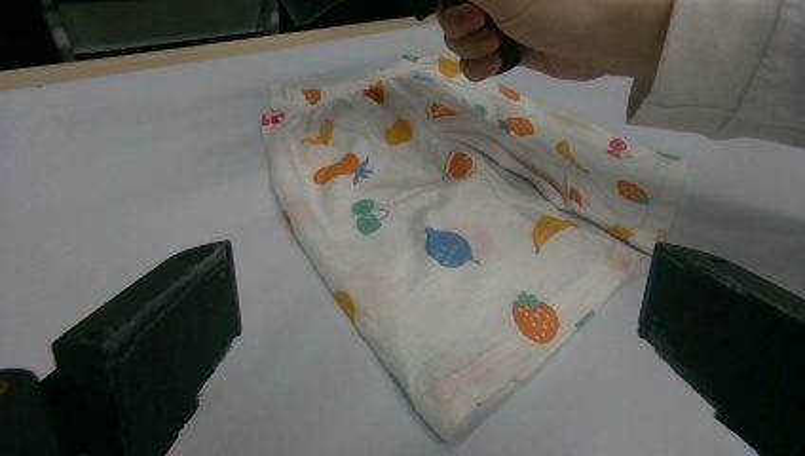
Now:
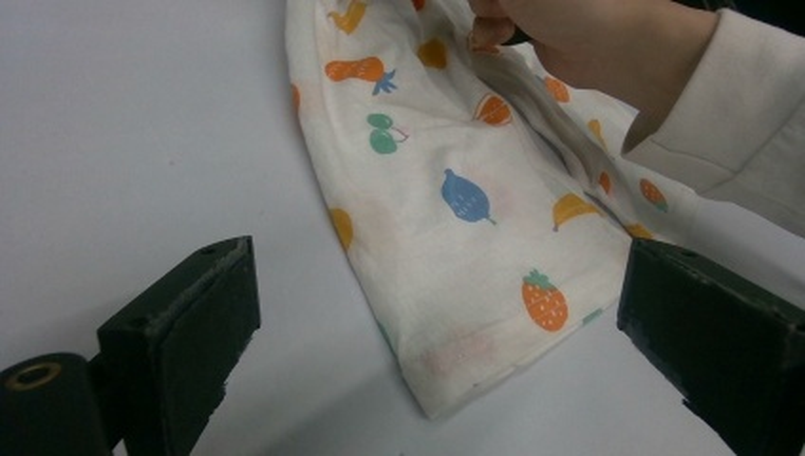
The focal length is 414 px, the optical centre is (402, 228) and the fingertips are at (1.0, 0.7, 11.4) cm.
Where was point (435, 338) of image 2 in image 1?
[437, 373]
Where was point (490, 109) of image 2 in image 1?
[456, 164]
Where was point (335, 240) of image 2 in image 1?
[343, 316]
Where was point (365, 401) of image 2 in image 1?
[384, 437]
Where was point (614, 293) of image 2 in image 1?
[603, 294]
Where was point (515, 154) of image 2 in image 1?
[486, 197]
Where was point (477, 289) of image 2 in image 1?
[470, 323]
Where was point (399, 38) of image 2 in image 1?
[366, 132]
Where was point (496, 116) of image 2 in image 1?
[461, 169]
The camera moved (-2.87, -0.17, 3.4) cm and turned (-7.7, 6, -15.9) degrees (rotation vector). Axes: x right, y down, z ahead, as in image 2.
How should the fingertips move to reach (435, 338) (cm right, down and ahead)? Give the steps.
Same point in image 1: (437, 373)
Lens distortion: small
Corrected for the turn = (437, 373) rotated by (7.7, -6, 15.9) degrees = (361, 312)
Disparity in x = 361 - 435 = -74 px
Pixels from centre = 361 - 402 = -41 px
Depth = (focal length * move right - pixels from centre * move ahead) / disparity = (414 * (-2.87) - (-41) * 3.4) / (-74) = (-1188.18 - (-139.4)) / (-74) = -1048.78 / (-74) = 14.2 cm
Right of the camera = (x - centre x) * depth / focal length = (435 - 402) * 14.2 / 414 = 1.1 cm
Down from the camera = (y - centre y) * depth / focal length = (338 - 228) * 14.2 / 414 = 3.8 cm
From the fingertips = (right, down, depth) - fingertips = (1.1, 3.8, 14.2) - (1.0, 0.7, 11.4) = (0.1, 3.1, 2.8) cm
Would the fingertips close on that exact spot? no
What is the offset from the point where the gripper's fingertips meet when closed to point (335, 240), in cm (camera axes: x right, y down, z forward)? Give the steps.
Same point in image 1: (343, 316)
Lens distortion: small
Corrected for the turn = (343, 316) rotated by (7.7, -6, 15.9) degrees = (285, 236)
Disparity in x = 285 - 335 = -50 px
Pixels from centre = 285 - 402 = -117 px
Depth = (focal length * move right - pixels from centre * move ahead) / disparity = (414 * (-2.87) - (-117) * 3.4) / (-50) = (-1188.18 - (-397.8)) / (-50) = -790.38 / (-50) = 15.8 cm
Right of the camera = (x - centre x) * depth / focal length = (335 - 402) * 15.8 / 414 = -2.6 cm
Down from the camera = (y - centre y) * depth / focal length = (240 - 228) * 15.8 / 414 = 0.5 cm
From the fingertips = (right, down, depth) - fingertips = (-2.6, 0.5, 15.8) - (1.0, 0.7, 11.4) = (-3.6, -0.2, 4.4) cm
Would the fingertips close on that exact spot? no
